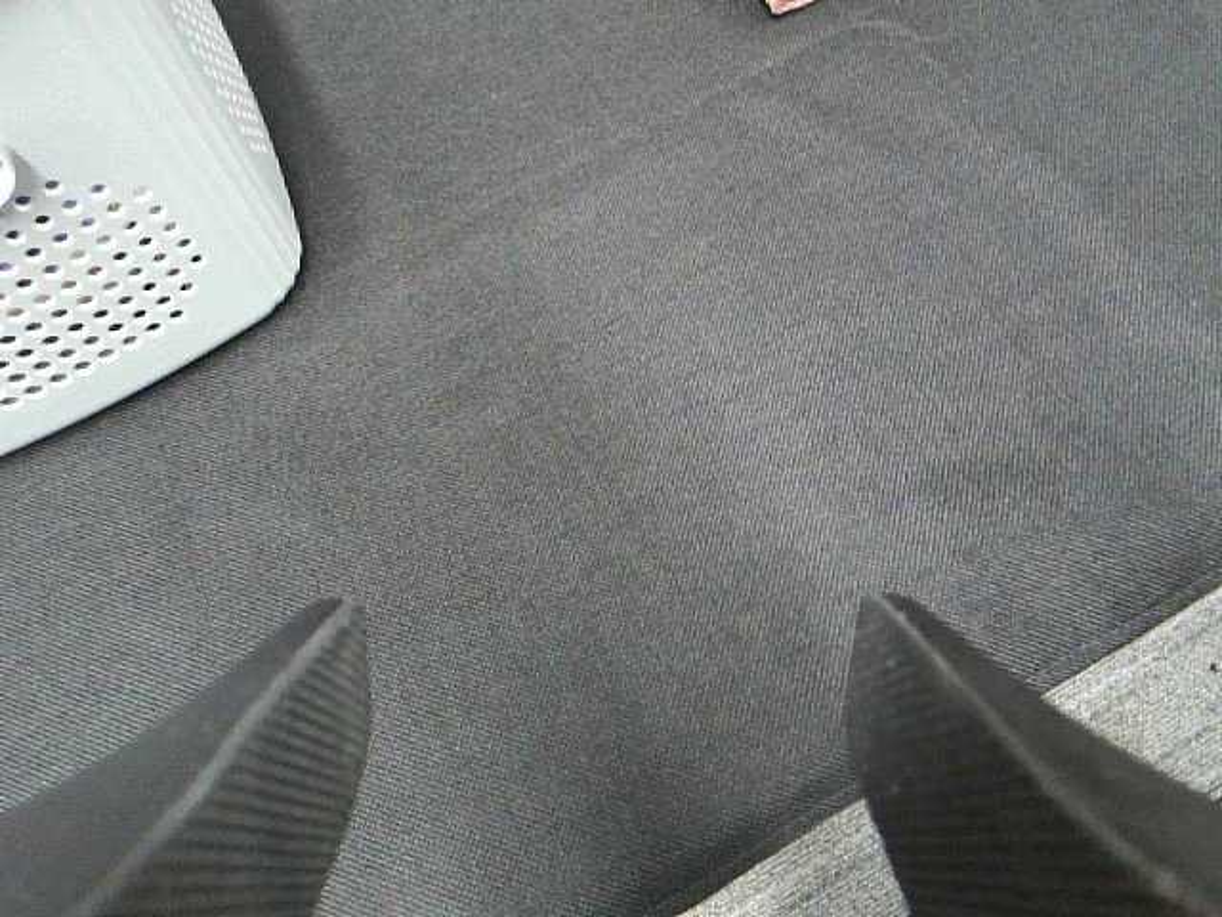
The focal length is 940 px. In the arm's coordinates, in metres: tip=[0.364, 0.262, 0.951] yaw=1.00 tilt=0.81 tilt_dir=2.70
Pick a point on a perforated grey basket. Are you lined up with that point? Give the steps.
Perforated grey basket: pixel (115, 230)
Going straight down, the gripper lands at: (673, 789)
Gap right in the image ≈ -0.194 m
Gap up in the image ≈ 0.182 m
Image right, in the arm's axes = (cos(yaw), sin(yaw)) = (cos(1.00), sin(1.00)) = (0.540, 0.841)
Image up, in the arm's axes = (-sin(yaw), cos(yaw)) = (-0.841, 0.540)
Move = gap right × image right + gap up × image up = -0.194 × (0.540, 0.841) + 0.182 × (-0.841, 0.540) = (-0.258, -0.065) m
Target = tip + move = (0.364, 0.262) + (-0.258, -0.065) = (0.106, 0.197) m
Distance to move = √((-0.258)² + (-0.065)²) = 0.266 m
Lined up (within 0.02 m)? 0.266 ≥ 0.02, so no
